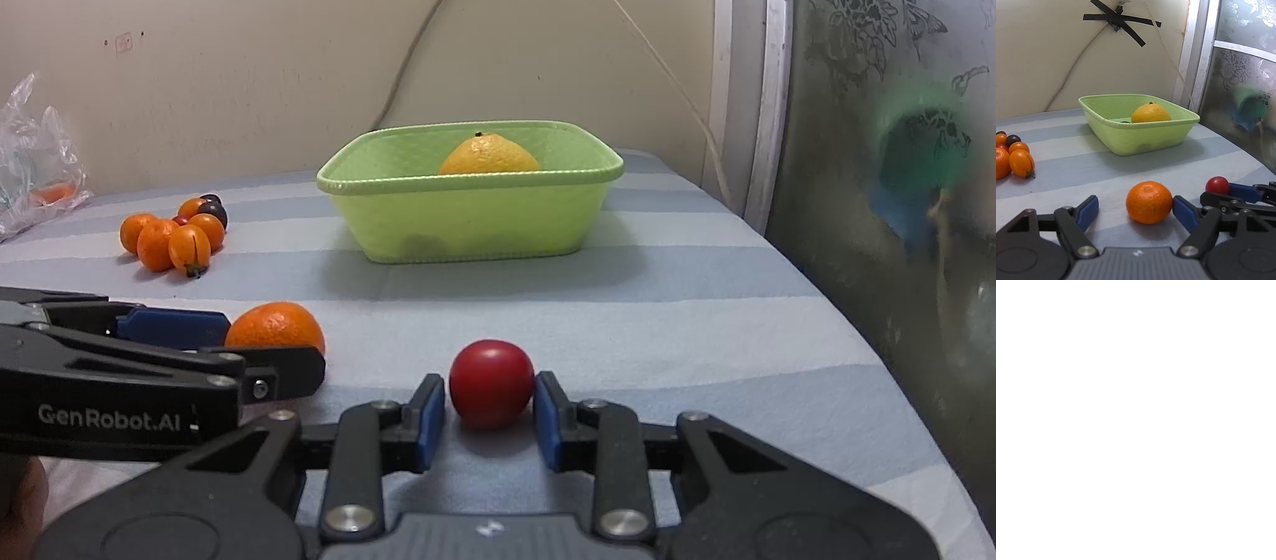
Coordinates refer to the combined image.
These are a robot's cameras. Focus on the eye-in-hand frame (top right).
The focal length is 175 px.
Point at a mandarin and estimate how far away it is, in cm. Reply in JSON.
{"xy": [1148, 202], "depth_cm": 13.7}
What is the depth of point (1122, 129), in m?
0.20
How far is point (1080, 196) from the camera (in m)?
0.17
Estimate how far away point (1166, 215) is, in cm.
14.4
